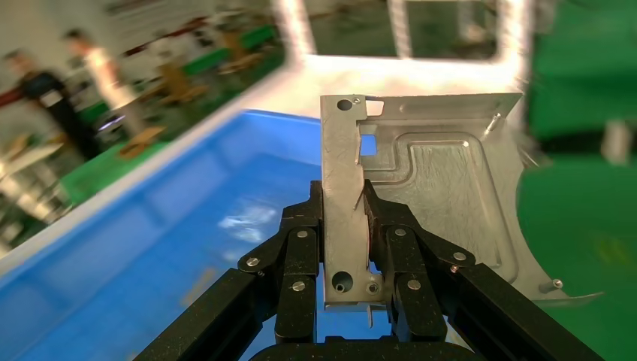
(1) how far away is the spot at pixel (337,204) from the camera in this shot
Solution: 15.5 cm.
